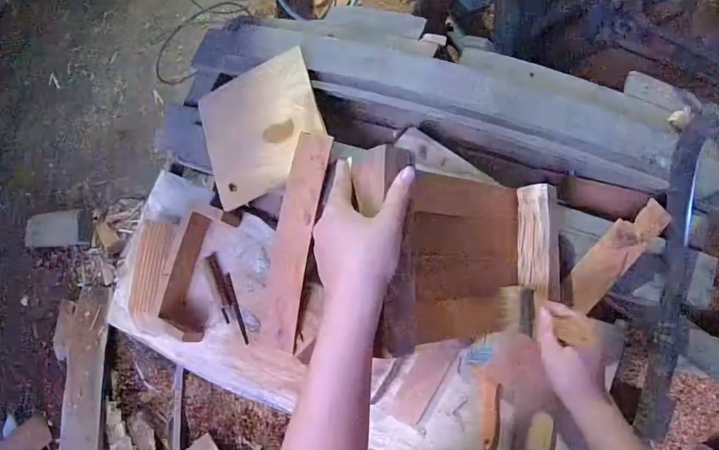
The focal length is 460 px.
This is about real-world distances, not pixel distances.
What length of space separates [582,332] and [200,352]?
58.2 centimetres

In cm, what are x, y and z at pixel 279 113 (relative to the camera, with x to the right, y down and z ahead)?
(-12.7, -16.5, 66.9)

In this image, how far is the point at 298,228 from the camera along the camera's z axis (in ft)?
2.10

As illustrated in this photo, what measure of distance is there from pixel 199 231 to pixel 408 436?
0.46m

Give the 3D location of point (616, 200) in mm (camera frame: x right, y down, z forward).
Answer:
(415, -45, 656)

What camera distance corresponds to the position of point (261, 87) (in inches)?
27.30

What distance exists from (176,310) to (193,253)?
9.7 cm

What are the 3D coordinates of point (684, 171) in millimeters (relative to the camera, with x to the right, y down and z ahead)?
(438, -82, 503)

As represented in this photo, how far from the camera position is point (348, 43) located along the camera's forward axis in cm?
73.4

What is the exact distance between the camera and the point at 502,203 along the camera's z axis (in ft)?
1.84

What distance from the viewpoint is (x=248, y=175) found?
2.200 ft

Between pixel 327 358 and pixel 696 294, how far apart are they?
0.54 meters

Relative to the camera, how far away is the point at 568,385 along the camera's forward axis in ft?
1.26

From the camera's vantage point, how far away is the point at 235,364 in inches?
27.05

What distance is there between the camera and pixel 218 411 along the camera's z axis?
1372 millimetres

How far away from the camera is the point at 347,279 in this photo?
1.123 feet
